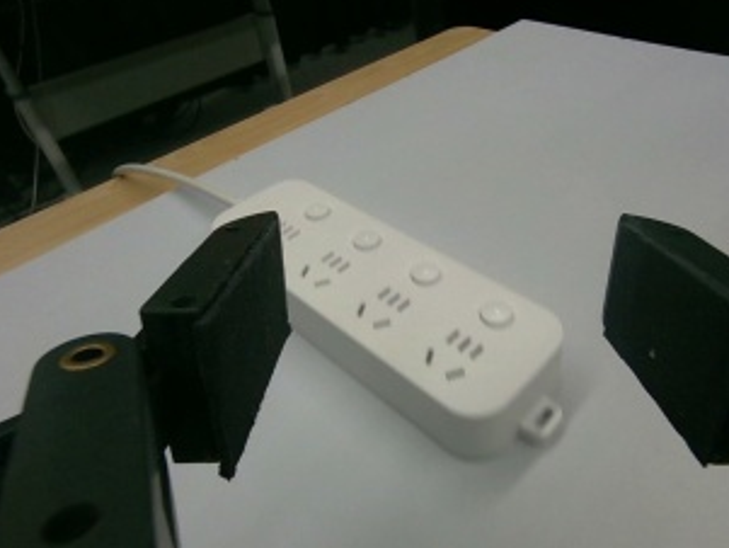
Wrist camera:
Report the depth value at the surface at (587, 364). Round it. 24 cm
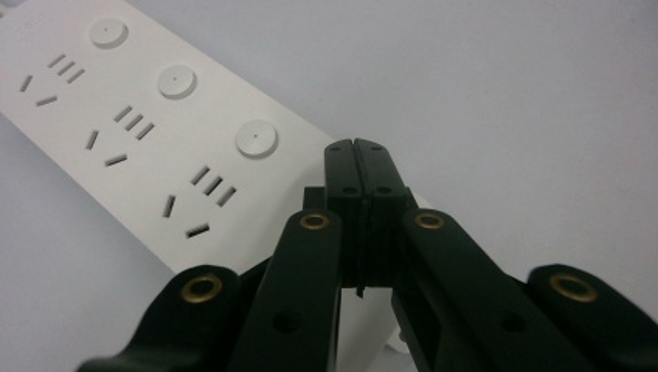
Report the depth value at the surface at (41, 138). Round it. 12 cm
